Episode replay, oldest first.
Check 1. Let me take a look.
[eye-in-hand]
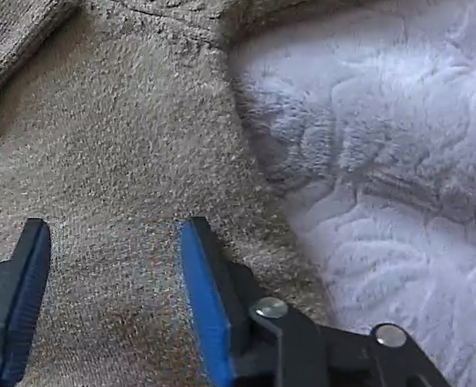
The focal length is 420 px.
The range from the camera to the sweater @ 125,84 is 6 inches.
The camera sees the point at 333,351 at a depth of 3 inches.
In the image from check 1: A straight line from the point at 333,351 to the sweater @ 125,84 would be 4 inches long.
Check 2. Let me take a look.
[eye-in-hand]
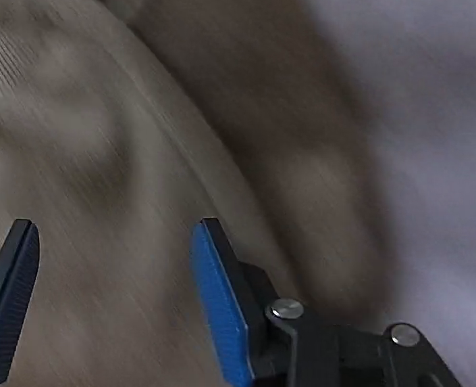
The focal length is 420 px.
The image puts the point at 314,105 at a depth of 5 inches.
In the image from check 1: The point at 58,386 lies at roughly 5 inches from the camera.
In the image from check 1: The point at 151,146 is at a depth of 5 inches.
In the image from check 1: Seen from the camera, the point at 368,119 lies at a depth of 5 inches.
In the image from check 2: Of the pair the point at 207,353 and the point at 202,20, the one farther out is the point at 207,353.
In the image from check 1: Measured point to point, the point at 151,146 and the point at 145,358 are 3 inches apart.
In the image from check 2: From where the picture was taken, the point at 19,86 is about 7 inches away.
